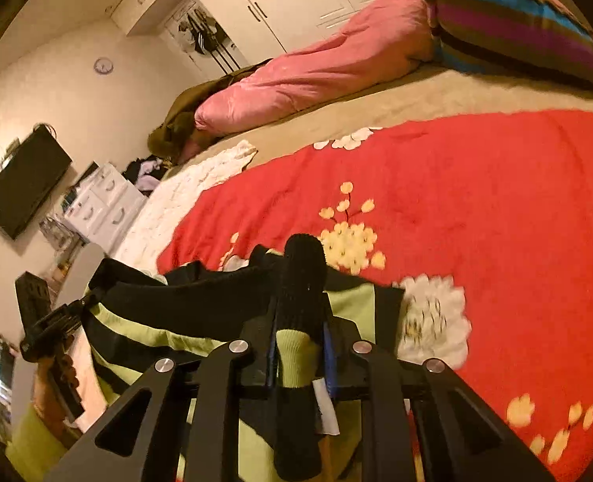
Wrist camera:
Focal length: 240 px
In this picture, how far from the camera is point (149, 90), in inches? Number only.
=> 76.9
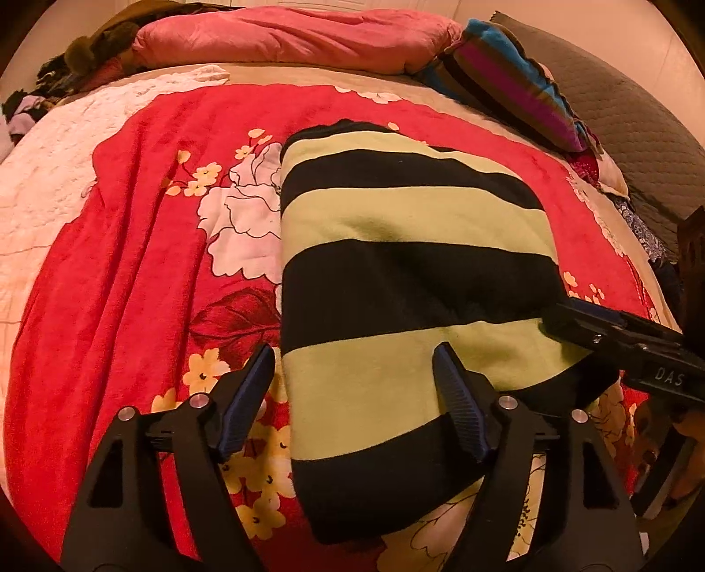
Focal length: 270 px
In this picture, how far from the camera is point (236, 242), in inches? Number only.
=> 6.7
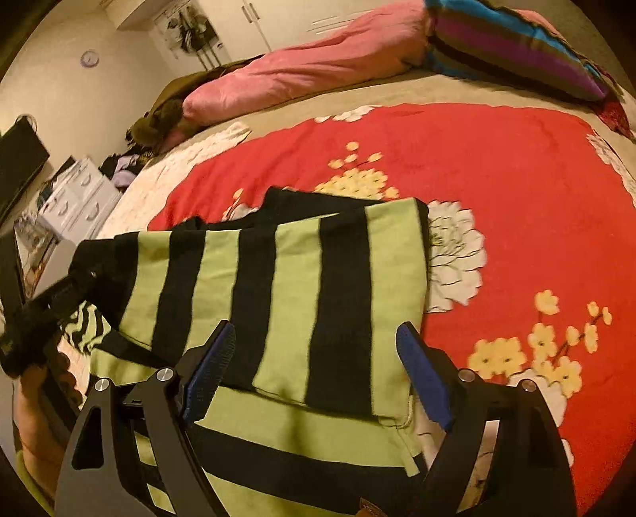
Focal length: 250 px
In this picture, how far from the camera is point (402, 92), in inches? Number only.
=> 16.3
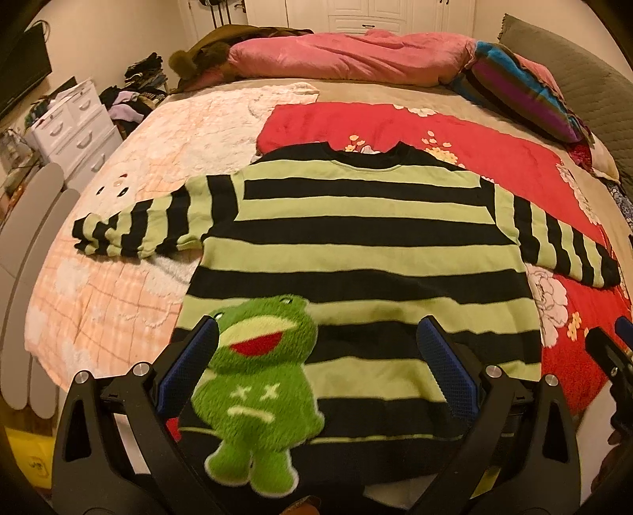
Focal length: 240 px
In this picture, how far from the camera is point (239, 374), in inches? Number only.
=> 7.9
